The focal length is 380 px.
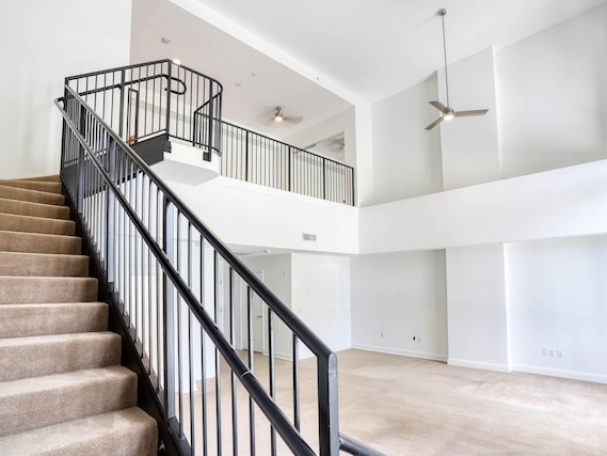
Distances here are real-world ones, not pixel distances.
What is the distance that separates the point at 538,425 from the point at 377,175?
22.0ft

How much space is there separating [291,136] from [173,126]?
12.1ft

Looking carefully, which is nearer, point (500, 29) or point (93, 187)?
point (93, 187)

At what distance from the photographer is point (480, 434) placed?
14.0 ft

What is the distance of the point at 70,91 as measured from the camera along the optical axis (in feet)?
13.6

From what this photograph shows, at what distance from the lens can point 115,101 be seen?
20.1 ft

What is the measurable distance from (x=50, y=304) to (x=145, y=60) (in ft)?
23.2

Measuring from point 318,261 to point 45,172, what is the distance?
6.16 m

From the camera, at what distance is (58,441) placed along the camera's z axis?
1659 millimetres

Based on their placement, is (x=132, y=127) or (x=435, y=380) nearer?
(x=435, y=380)

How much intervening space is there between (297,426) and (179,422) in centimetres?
87

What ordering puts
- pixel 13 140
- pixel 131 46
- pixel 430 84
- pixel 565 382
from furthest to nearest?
pixel 430 84, pixel 131 46, pixel 565 382, pixel 13 140

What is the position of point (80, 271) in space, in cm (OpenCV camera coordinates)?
(-170, 33, 294)

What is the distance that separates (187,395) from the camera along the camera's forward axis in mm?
5564

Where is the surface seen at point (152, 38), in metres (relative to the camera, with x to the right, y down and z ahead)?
(-2.85, -3.56, 7.21)

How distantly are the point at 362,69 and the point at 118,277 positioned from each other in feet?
25.5

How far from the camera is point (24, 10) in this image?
5307 mm

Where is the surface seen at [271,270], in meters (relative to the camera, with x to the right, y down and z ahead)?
(-0.81, 1.09, 9.71)

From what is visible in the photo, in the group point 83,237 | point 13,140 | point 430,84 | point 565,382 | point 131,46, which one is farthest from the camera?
point 430,84

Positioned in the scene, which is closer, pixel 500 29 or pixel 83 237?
pixel 83 237

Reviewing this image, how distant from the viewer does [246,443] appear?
405 cm

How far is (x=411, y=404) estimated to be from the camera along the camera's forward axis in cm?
536

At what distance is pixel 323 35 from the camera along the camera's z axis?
7.58 metres
